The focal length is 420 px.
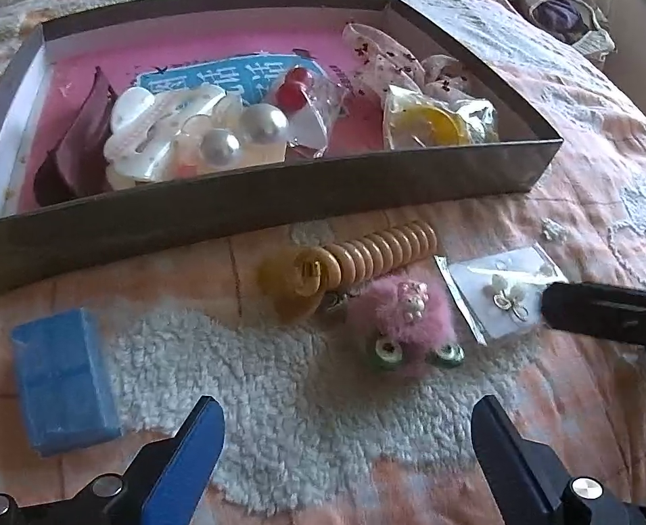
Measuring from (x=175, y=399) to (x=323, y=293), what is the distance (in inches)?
2.69

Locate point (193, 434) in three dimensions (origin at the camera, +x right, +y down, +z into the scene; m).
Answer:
(-0.033, 0.042, 0.094)

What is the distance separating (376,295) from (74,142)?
0.143 meters

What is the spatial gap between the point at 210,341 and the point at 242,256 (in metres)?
0.039

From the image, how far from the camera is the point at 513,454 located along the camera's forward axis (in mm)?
76

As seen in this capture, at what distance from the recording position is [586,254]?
0.697ft

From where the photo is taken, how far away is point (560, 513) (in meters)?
0.057

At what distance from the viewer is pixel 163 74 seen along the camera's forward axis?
0.244 m

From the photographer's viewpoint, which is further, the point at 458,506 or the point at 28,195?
the point at 28,195

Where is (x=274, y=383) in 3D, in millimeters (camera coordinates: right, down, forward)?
(-17, 43, 143)

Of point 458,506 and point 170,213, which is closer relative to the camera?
point 458,506

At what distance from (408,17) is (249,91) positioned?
0.570ft

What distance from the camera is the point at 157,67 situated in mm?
250

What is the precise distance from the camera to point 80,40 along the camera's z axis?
24.8 centimetres

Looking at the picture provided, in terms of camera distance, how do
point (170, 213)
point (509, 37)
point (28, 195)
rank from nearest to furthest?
point (170, 213) → point (28, 195) → point (509, 37)

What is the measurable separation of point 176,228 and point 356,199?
7.8 cm

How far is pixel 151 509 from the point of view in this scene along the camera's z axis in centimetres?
6.5

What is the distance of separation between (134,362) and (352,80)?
0.727ft

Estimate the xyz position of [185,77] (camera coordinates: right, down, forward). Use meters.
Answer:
(-0.090, -0.121, 0.242)

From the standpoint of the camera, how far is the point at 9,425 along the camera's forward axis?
11.0 centimetres

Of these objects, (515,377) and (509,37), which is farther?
(509,37)

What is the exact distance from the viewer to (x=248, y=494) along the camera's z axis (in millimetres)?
118

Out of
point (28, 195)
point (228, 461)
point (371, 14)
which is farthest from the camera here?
point (371, 14)
